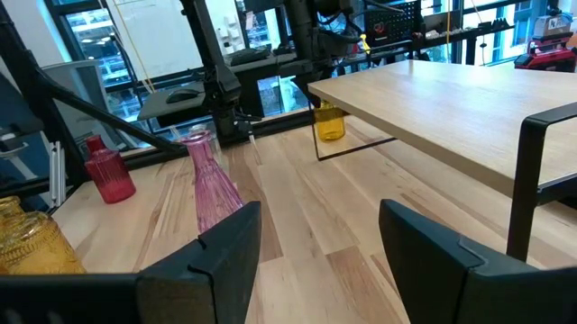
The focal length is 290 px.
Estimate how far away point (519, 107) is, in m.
0.232
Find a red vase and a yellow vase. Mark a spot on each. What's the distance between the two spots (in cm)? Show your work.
Red vase: at (105, 166), depth ≈ 53.1 cm
Yellow vase: at (329, 118), depth ≈ 61.6 cm
Difference across the image ≈ 43.3 cm
Depth difference = 61.6 − 53.1 = 8.5 cm
Total distance = √(difference across the image² + depth difference²) = √(43.3² + 8.5²) = 44.1 cm
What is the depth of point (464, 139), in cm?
20.0
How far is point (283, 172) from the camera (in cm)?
54.3
